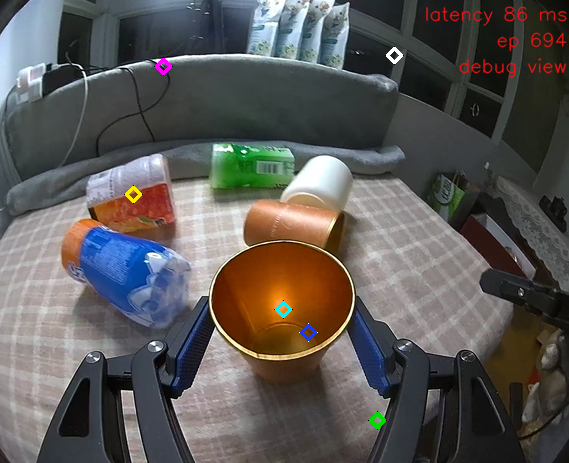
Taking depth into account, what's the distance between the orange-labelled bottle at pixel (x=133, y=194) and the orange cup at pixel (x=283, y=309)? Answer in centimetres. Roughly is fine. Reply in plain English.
Roughly 18 cm in a straight line.
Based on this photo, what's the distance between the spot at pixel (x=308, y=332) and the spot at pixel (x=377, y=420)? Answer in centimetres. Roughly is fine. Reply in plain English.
Close to 10 cm.
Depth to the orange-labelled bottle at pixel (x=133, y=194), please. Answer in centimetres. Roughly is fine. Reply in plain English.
That's 20 cm.
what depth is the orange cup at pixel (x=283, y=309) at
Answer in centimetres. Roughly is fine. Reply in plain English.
I'd say 16 cm.
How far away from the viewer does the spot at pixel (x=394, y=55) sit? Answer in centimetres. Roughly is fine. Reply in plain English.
That's 103 cm.
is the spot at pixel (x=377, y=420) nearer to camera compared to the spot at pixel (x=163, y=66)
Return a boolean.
true
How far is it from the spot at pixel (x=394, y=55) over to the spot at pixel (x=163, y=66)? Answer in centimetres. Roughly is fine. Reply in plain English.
It comes to 145 cm.
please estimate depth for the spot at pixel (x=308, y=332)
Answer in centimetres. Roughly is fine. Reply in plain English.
Depth: 16 cm.
